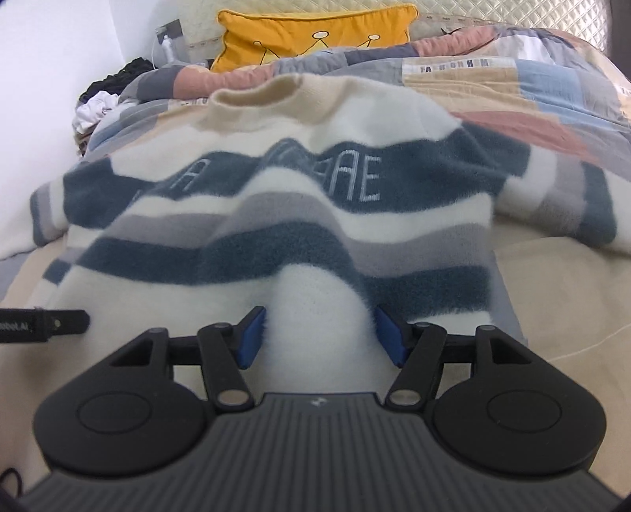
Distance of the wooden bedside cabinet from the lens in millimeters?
can't see any wooden bedside cabinet
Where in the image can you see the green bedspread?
not visible
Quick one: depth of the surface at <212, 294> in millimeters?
171
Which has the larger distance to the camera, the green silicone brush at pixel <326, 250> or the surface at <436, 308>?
green silicone brush not found
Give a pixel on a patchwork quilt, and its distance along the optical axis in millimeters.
<512, 79>, 405 millimeters
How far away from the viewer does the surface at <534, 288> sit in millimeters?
147
